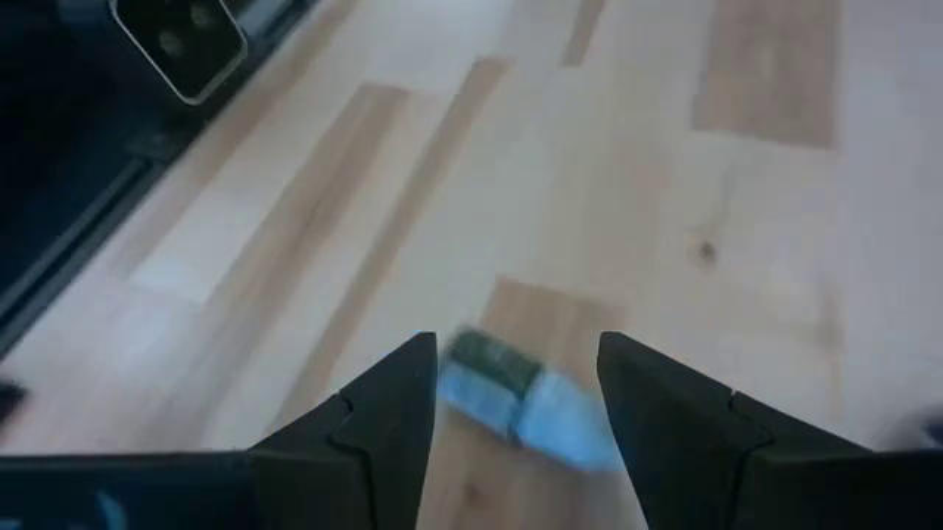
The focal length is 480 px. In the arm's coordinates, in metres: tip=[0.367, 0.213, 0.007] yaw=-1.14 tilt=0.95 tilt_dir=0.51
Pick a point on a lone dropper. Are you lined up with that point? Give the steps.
Lone dropper: at (519, 398)
Spot straight below the gripper: (519, 354)
Offset right in the image ≈ -0.001 m
Offset up in the image ≈ -0.009 m
Image right, in the arm's axes = (cos(yaw), sin(yaw)) = (cos(-1.14), sin(-1.14)) = (0.418, -0.909)
Image up, in the arm's axes = (-sin(yaw), cos(yaw)) = (0.909, 0.418)
Move = offset right · image right + offset up · image up = -0.001 · (0.418, -0.909) + (-0.009) · (0.909, 0.418) = (-0.009, -0.003) m
Target = tip + move = (0.367, 0.213) + (-0.009, -0.003) = (0.358, 0.210) m
Length of the move = √((-0.009)² + (-0.003)²) = 0.009 m
Lined up (within 0.02 m)? 0.009 < 0.02, so yes
